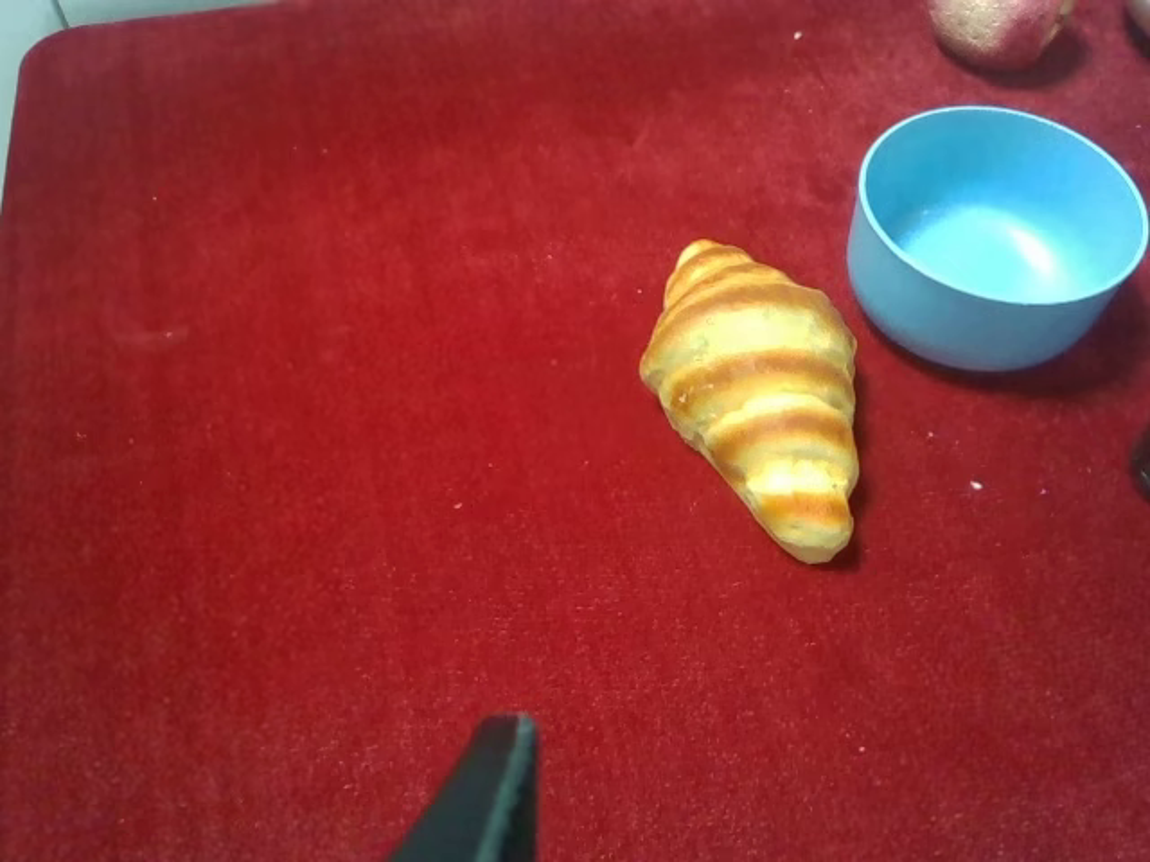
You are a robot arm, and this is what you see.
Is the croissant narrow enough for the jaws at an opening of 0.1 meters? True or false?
True.
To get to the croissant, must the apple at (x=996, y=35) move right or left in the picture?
left
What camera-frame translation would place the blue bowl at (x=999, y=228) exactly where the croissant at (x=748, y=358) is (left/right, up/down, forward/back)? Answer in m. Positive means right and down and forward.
-0.117, 0.060, -0.081
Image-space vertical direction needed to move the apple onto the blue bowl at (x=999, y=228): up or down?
down
